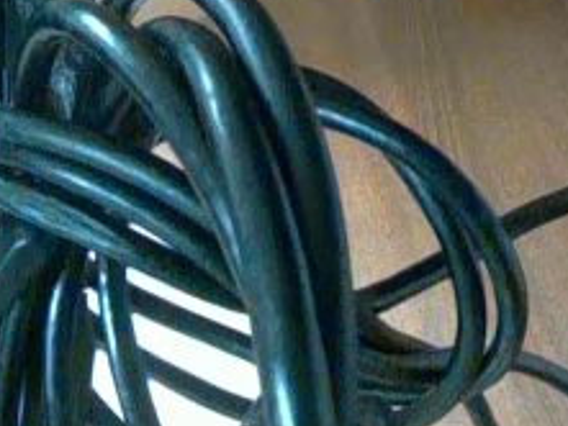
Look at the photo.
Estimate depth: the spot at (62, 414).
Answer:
145 millimetres
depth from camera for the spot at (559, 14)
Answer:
733 millimetres
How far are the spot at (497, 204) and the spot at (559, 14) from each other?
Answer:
218 millimetres
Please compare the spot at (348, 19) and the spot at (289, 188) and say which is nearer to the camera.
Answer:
the spot at (289, 188)
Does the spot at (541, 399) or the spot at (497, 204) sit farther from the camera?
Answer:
the spot at (497, 204)
